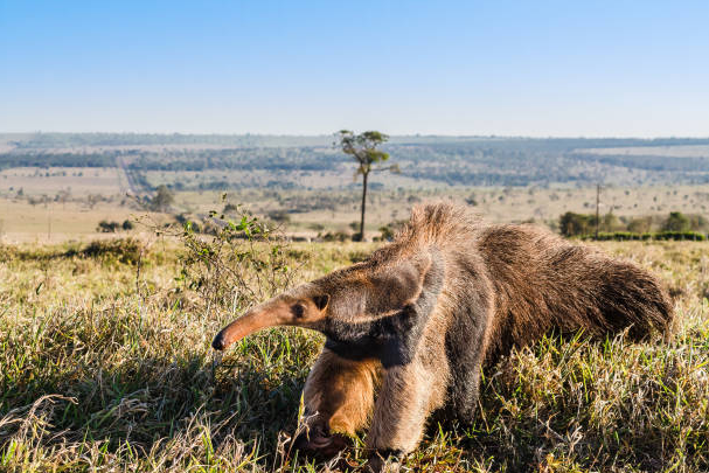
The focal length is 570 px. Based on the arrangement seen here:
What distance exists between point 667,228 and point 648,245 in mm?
29925

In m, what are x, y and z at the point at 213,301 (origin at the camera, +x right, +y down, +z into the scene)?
(-1.23, 0.57, 4.98)

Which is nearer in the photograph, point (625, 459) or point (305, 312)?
point (305, 312)

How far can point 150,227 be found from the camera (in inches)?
198

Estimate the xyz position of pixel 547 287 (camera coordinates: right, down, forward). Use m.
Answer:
(1.23, 0.33, 3.66)

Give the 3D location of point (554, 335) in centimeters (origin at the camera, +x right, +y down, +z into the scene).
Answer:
(134, 67, 385)

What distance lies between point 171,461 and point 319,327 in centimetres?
101

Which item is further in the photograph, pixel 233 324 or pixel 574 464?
pixel 574 464

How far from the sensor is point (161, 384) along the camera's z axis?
3.31m

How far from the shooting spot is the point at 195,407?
3203 mm

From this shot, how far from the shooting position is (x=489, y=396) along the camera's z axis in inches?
137

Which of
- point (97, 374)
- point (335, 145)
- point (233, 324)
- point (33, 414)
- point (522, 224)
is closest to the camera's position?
point (233, 324)

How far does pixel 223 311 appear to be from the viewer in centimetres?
463

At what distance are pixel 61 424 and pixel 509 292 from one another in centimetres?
259

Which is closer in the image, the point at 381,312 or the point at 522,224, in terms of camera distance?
the point at 381,312

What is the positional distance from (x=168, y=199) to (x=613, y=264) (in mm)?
54071

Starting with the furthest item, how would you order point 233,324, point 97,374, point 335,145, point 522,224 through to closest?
point 335,145, point 522,224, point 97,374, point 233,324

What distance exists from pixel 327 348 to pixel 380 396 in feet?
1.20

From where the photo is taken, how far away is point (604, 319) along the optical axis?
3.89 metres

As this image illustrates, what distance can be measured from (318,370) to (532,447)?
1.24m

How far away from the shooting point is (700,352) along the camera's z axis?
3.97 meters

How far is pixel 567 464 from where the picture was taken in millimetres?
2918

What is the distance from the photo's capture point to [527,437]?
3.20 m
